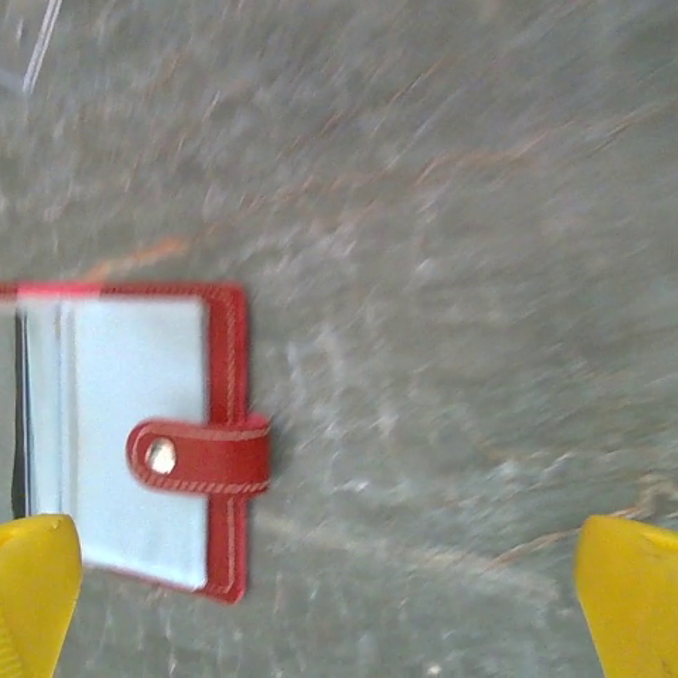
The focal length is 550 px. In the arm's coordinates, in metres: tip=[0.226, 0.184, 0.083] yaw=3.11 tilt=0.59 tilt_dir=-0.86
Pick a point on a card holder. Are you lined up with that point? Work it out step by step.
Card holder: at (89, 403)
Going straight down, the gripper lands at: (429, 452)
Gap right in the image ~ -0.117 m
Gap up in the image ~ 0.008 m
Image right, in the arm's axes = (cos(yaw), sin(yaw)) = (cos(3.11), sin(3.11)) = (-1.000, 0.032)
Image up, in the arm's axes = (-sin(yaw), cos(yaw)) = (-0.032, -1.000)
Move = gap right * image right + gap up * image up = -0.117 * (-1.000, 0.032) + 0.008 * (-0.032, -1.000) = (0.117, -0.012) m
Goal = tip + move = (0.226, 0.184) + (0.117, -0.012) = (0.343, 0.172) m
Distance to move = sqrt(0.117**2 + (-0.012)**2) = 0.118 m
Lined up (within 0.02 m)? 0.118 >= 0.02, so no
